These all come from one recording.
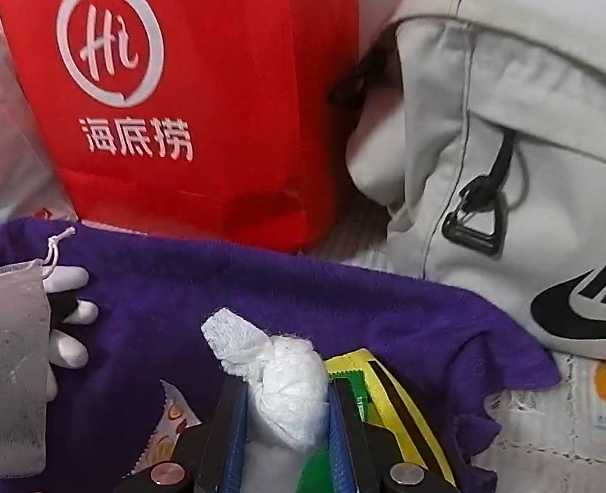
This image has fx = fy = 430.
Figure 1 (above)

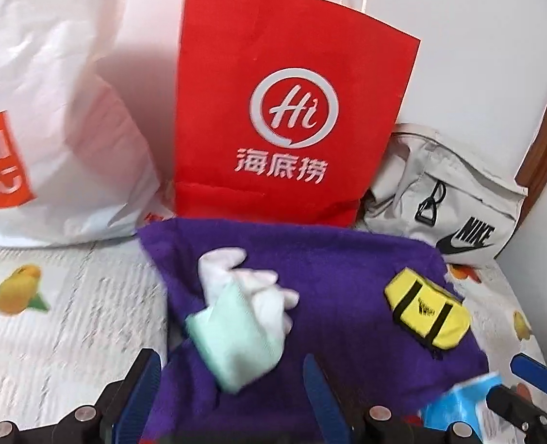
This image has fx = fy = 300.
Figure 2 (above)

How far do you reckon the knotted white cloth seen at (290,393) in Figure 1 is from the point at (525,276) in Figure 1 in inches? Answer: 6.0 inches.
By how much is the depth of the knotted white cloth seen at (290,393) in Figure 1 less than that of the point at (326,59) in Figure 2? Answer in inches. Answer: 5.6 inches.
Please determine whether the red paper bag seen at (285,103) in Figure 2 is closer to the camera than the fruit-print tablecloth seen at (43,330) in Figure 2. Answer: No.
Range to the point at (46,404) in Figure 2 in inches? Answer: 5.8 inches.
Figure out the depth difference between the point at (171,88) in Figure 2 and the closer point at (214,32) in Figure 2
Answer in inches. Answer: 4.5 inches.
